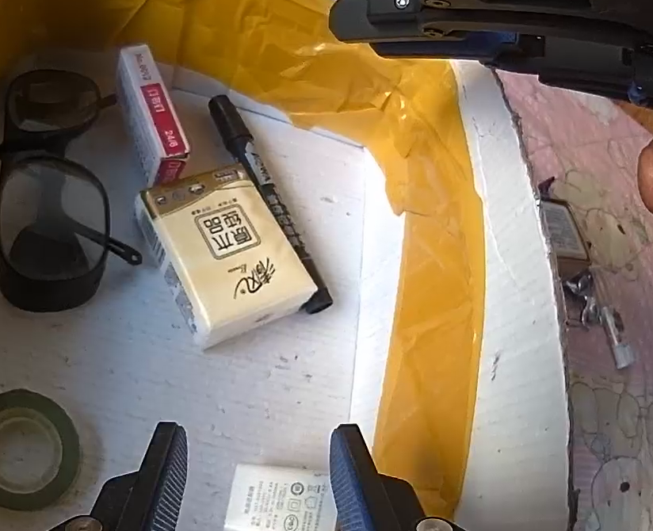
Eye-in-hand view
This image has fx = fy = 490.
The photo places the surface at 17,291 at a depth of 0.171 metres.
In this image, the depth of the surface at 17,201 is roughly 0.186 metres.
In the depth comparison of the surface at 405,342 and the surface at 129,24, the closer one is the surface at 405,342.
From where the picture was taken, the surface at 173,341 is about 0.200 metres away.
